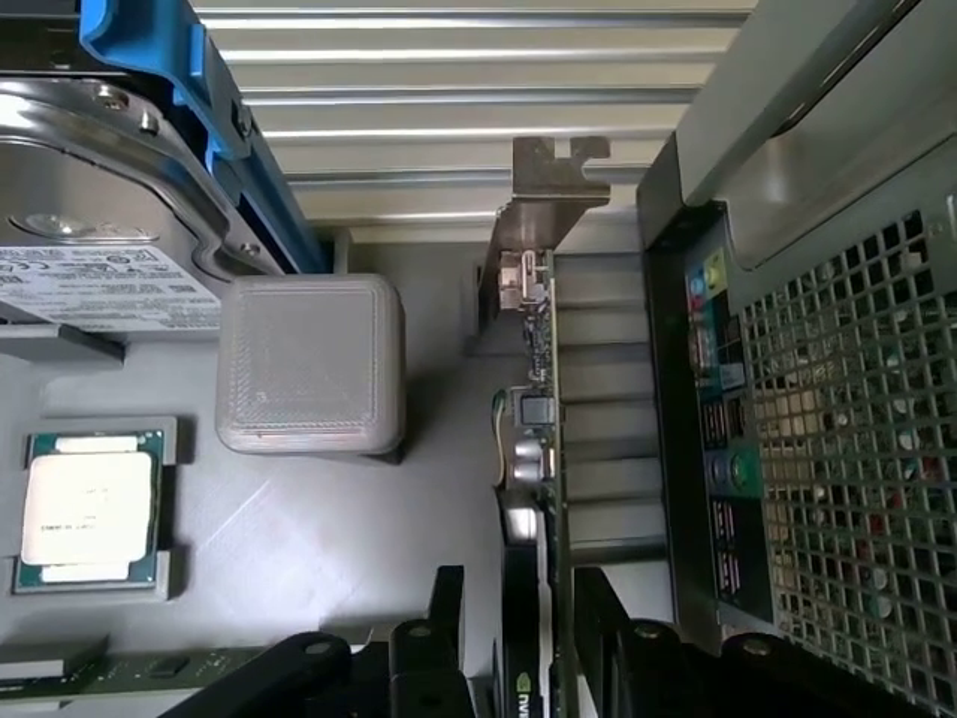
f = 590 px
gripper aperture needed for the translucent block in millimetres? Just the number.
29

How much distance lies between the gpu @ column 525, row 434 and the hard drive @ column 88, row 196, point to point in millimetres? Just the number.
109

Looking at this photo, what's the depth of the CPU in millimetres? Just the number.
203

